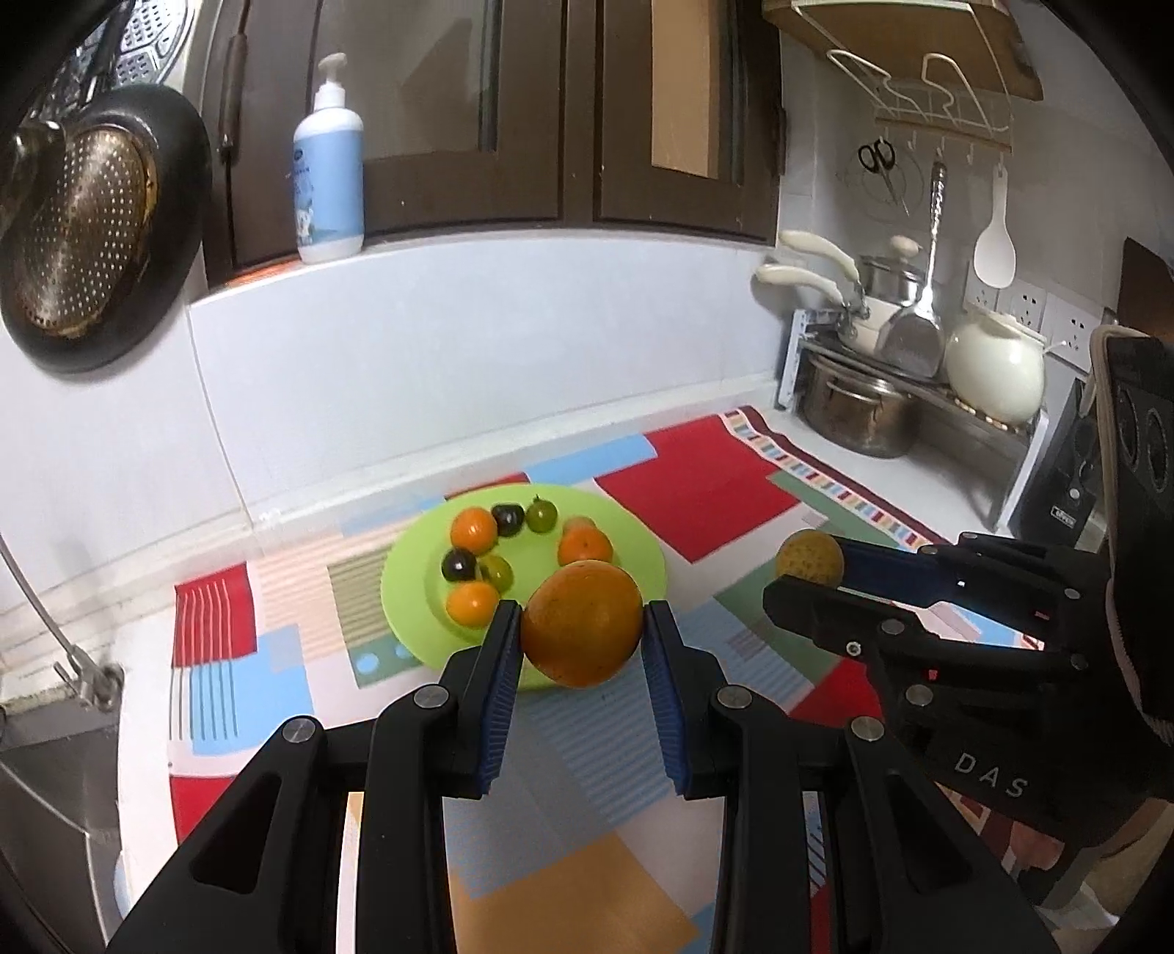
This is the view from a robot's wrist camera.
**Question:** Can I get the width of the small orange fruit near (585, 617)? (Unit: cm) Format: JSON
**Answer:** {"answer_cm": 2.9}

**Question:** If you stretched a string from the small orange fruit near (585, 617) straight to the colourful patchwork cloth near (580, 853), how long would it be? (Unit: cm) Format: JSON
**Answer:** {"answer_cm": 17.2}

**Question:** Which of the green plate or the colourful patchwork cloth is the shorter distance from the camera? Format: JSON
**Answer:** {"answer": "colourful patchwork cloth"}

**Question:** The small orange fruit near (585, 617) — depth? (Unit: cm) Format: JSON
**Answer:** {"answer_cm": 10.6}

